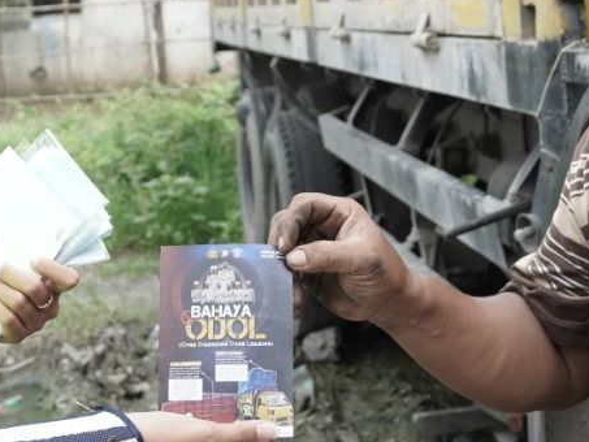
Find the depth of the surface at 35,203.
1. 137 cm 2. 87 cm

1. 137 cm

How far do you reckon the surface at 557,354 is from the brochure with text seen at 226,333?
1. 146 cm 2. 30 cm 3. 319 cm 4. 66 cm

2. 30 cm

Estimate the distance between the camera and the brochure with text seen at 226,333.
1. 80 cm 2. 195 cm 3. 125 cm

3. 125 cm

